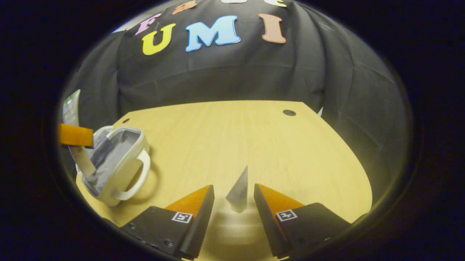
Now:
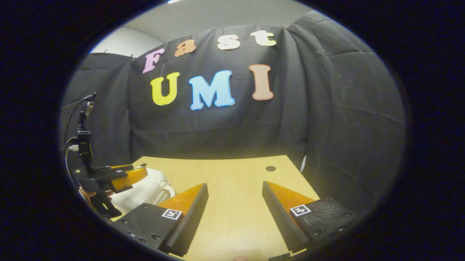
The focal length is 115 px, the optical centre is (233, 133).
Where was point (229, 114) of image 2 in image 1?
[233, 52]
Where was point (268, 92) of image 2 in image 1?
[280, 37]
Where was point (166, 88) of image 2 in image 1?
[159, 38]
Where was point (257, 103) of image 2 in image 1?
[266, 44]
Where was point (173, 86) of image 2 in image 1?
[166, 35]
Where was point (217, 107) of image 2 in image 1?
[218, 45]
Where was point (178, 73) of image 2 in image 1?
[174, 24]
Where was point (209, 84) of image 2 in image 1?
[209, 27]
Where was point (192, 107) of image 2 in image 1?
[188, 48]
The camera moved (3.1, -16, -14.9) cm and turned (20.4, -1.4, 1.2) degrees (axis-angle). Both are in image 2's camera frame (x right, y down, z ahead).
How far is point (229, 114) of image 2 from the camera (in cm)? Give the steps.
Same point in image 1: (233, 52)
Lens distortion: too large to triangulate
Depth ≈ 79.6 cm
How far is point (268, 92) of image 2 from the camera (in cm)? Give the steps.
Same point in image 1: (280, 37)
Lens distortion: too large to triangulate
Depth ≈ 73.5 cm
